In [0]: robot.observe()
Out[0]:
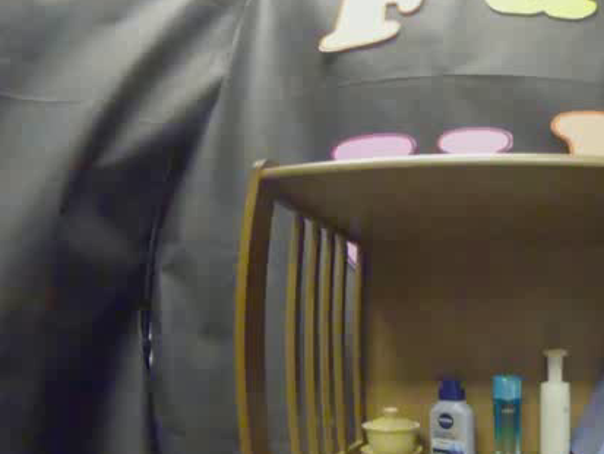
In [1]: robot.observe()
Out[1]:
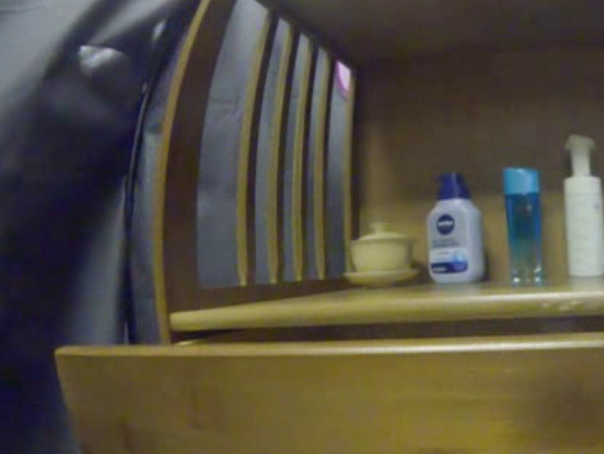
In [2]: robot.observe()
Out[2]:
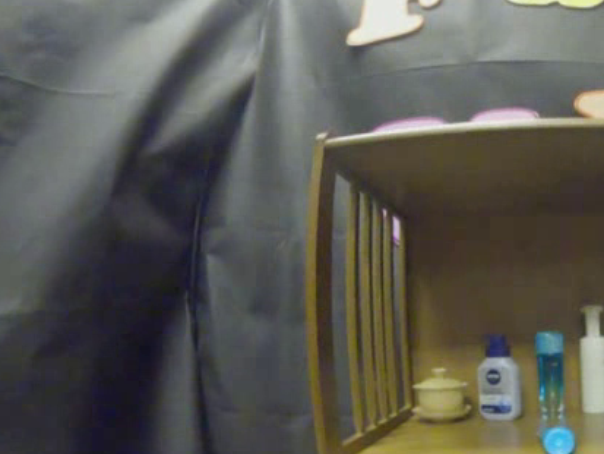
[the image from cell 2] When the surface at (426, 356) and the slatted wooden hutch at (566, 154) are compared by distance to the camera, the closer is the slatted wooden hutch at (566, 154).
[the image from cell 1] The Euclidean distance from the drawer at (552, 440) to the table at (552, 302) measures 0.118 m.
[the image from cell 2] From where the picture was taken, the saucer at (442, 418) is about 0.608 m away.
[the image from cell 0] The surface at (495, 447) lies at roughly 0.596 m from the camera.
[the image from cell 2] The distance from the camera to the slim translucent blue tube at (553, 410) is 0.562 m.
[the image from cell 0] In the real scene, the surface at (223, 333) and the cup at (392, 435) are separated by 0.363 m, point to point.
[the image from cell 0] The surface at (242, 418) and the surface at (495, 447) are 0.425 m apart.
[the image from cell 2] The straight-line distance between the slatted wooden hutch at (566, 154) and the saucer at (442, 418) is 0.446 m.
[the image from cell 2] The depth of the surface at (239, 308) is 0.859 m.
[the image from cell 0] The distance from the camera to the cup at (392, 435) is 0.582 m.
